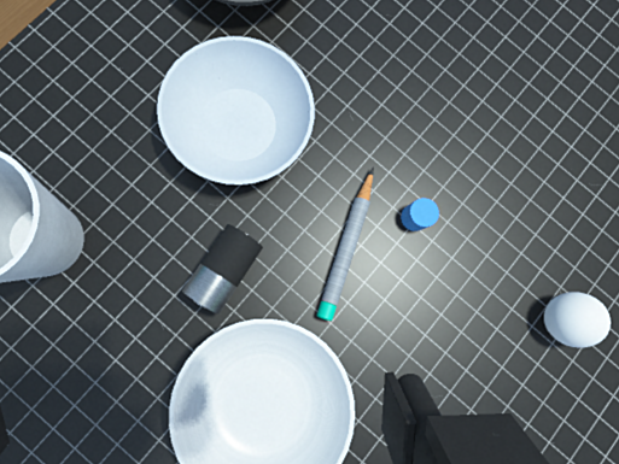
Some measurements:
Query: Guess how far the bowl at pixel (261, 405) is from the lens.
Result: roughly 12.7 in
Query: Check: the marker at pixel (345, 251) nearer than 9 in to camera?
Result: no
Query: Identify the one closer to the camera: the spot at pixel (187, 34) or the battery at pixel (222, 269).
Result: the battery at pixel (222, 269)
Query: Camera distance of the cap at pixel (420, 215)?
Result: roughly 13.7 in
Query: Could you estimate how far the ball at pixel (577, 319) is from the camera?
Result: roughly 13.0 in
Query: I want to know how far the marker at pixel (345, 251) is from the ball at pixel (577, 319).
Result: roughly 7.0 in
